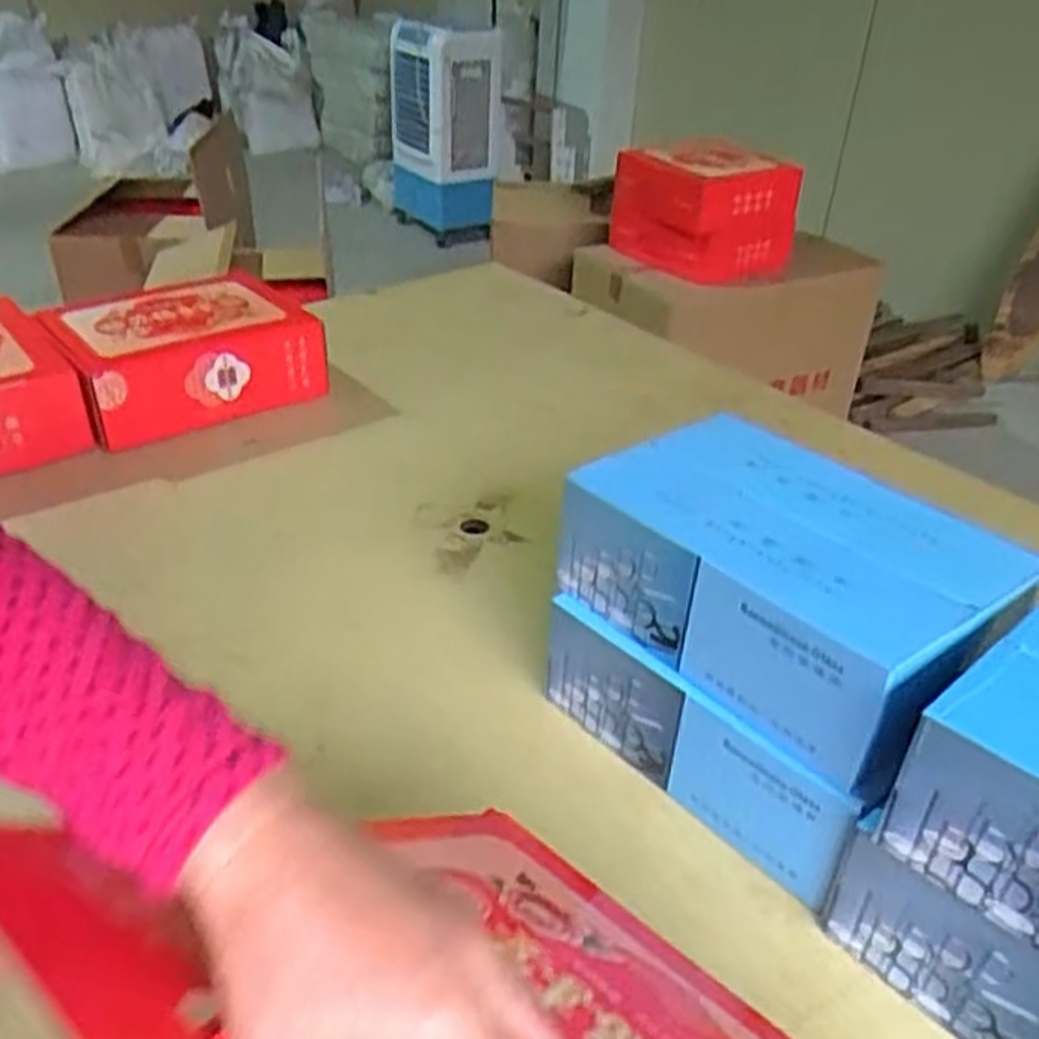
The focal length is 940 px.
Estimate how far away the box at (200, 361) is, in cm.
138.0
